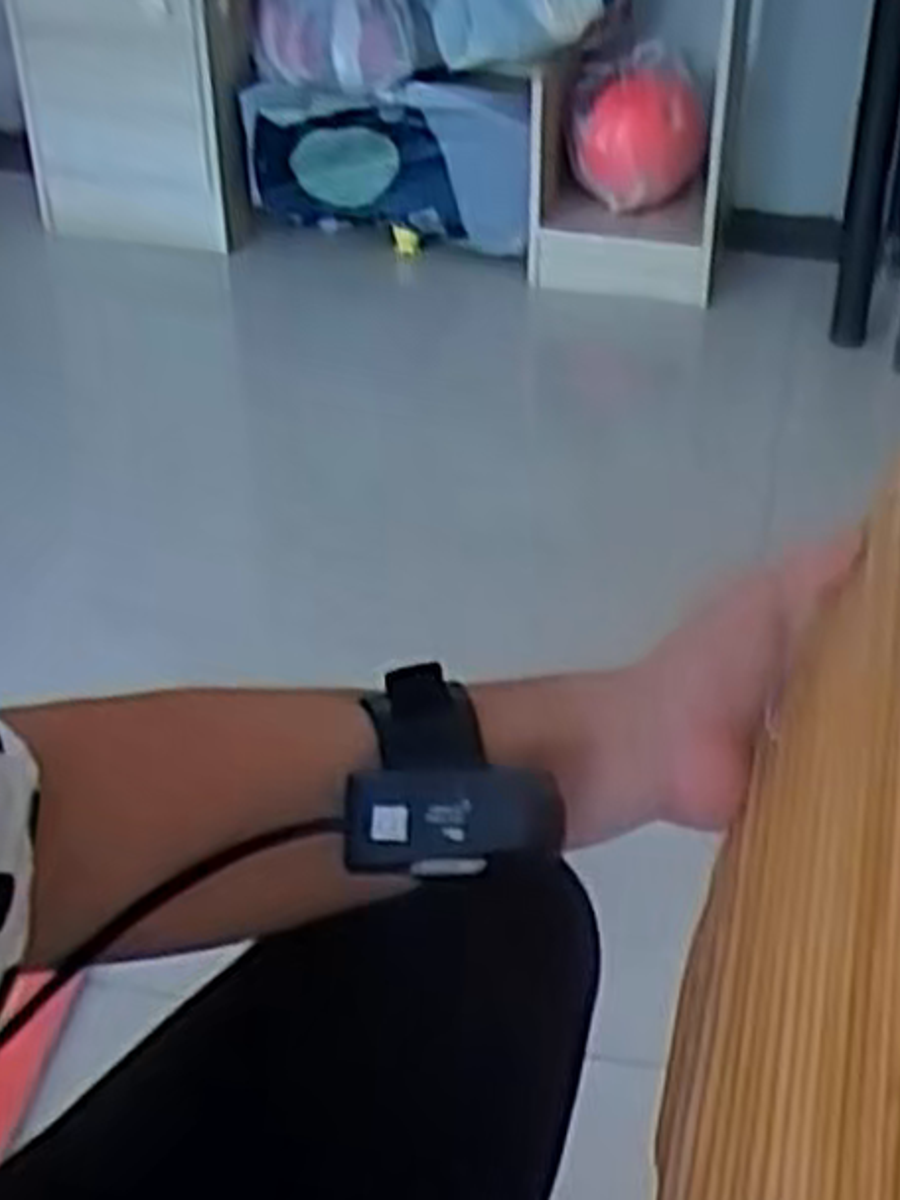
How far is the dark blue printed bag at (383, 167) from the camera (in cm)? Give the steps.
Edges: (245, 163), (528, 163)
True size ≈ 34.3 cm
Apparent size = 528 - 245 = 283 px
Focal length ≈ 1490 px
Depth = focal length × true size / apparent size = 1490 × 34.3 / 283 = 180.6 cm
